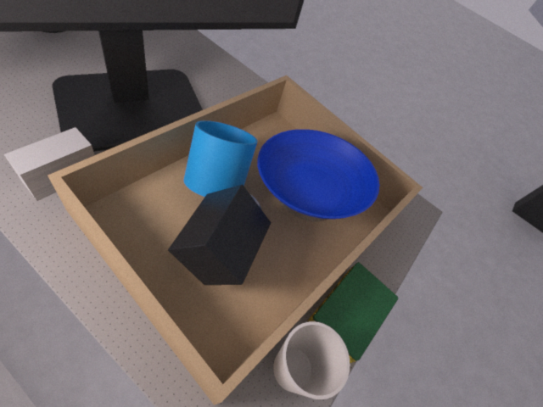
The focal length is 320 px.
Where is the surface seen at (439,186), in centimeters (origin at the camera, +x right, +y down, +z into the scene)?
(99.9, -10.3, 189.5)

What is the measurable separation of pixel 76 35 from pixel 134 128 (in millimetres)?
274

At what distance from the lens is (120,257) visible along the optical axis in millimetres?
325

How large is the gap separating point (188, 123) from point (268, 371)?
33.8cm

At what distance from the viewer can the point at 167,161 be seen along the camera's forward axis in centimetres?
48.0

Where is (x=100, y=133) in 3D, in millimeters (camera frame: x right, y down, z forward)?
(-259, -106, 483)

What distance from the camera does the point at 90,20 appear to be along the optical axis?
40.3 cm

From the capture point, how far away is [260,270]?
0.431 meters

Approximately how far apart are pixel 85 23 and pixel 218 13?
0.176 m

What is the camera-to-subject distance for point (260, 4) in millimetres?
479

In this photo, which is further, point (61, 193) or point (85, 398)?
point (85, 398)

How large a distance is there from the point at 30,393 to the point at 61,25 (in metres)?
1.065

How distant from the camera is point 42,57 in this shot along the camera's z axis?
55.5cm

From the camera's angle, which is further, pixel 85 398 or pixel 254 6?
pixel 85 398

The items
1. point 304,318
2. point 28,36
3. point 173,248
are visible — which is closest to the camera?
point 173,248

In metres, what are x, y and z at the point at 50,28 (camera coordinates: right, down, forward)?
(-0.271, -0.215, 0.392)

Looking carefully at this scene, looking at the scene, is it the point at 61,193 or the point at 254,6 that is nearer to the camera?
the point at 61,193

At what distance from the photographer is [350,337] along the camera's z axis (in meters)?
0.384

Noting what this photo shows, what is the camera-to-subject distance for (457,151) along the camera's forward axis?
2129 millimetres

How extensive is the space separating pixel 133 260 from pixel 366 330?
0.990 ft

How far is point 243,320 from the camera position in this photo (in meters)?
0.389

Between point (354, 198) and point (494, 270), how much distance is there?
1.609 metres

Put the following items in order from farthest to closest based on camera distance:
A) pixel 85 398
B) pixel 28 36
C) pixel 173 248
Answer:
pixel 85 398, pixel 28 36, pixel 173 248
